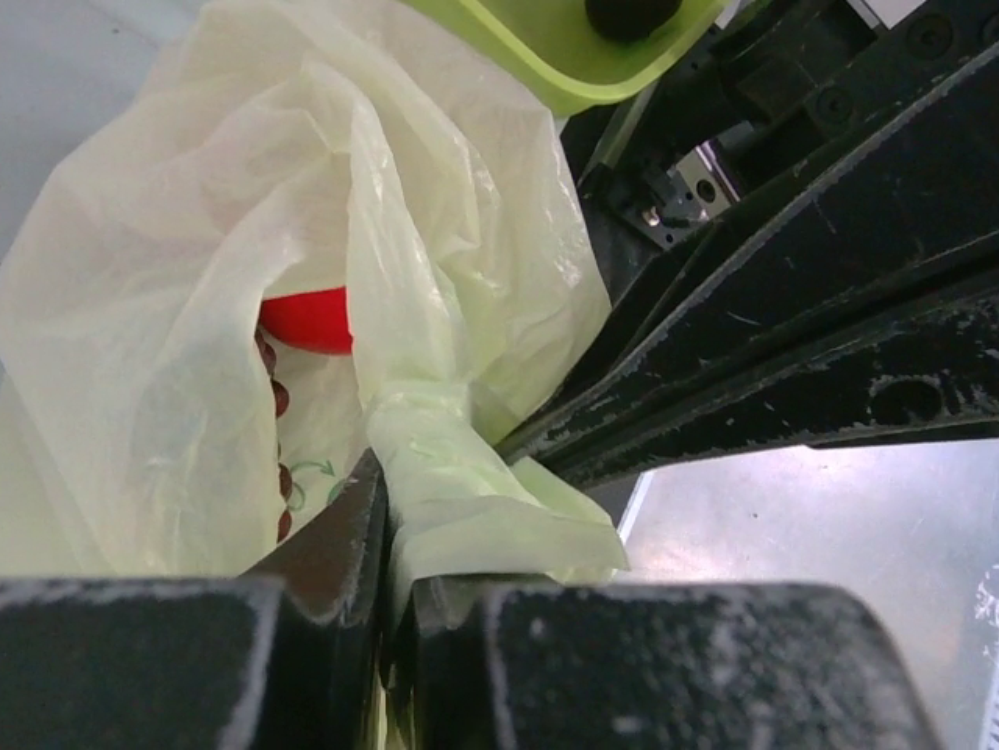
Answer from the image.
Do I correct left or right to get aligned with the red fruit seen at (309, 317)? Left.
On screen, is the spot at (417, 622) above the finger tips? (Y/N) N.
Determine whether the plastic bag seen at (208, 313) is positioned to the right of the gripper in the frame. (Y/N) N.
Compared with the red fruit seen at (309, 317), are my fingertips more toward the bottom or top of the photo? Bottom.
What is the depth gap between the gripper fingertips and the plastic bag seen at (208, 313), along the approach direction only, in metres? 0.032 m.
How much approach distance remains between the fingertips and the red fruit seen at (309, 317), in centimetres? 14.7 cm.
